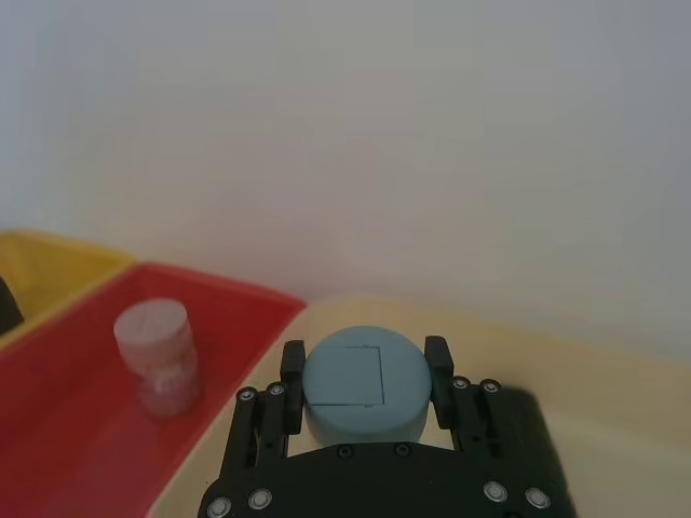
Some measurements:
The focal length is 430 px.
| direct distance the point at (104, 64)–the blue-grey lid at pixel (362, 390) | 405 mm |
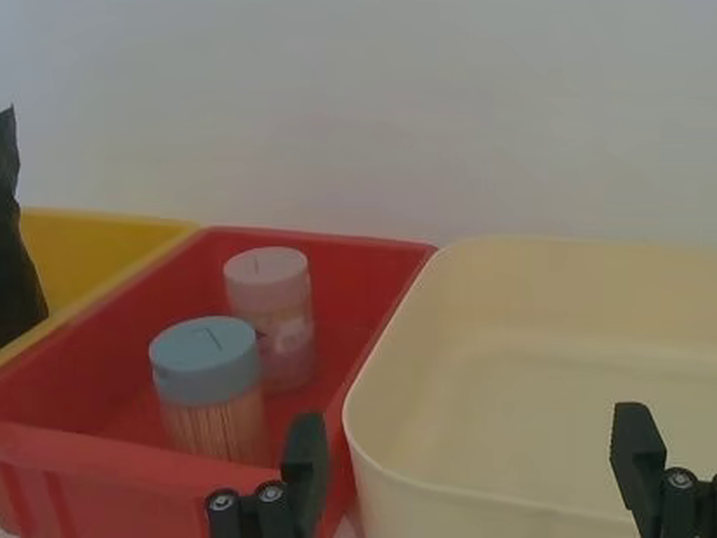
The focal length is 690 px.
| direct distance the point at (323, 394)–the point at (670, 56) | 285 mm |
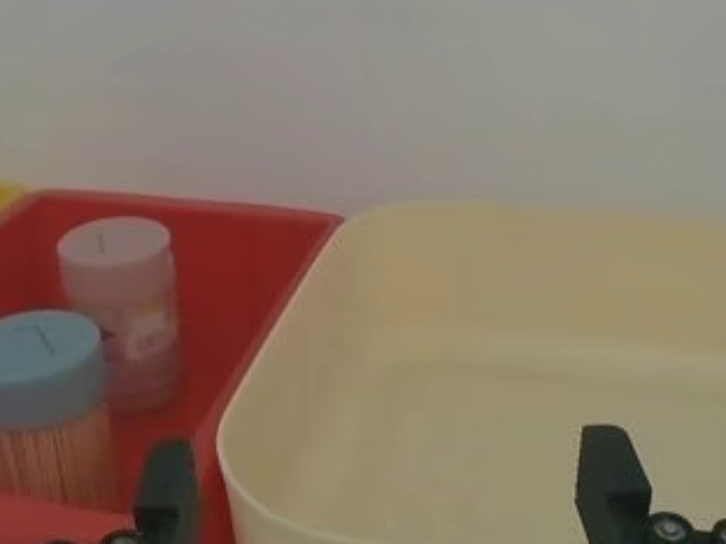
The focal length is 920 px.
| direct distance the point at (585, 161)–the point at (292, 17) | 165 mm |
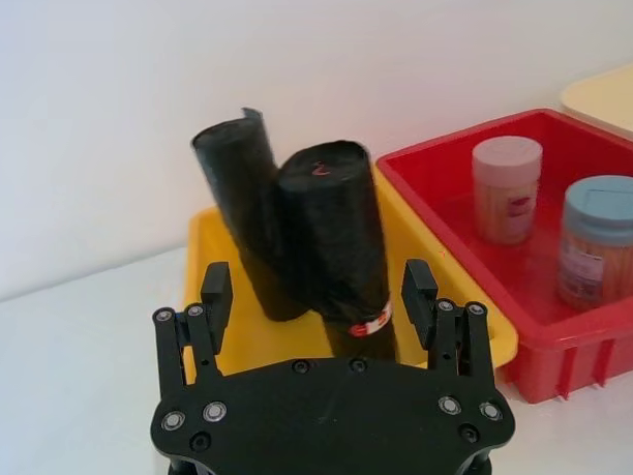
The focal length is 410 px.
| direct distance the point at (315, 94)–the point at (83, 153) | 232 mm |
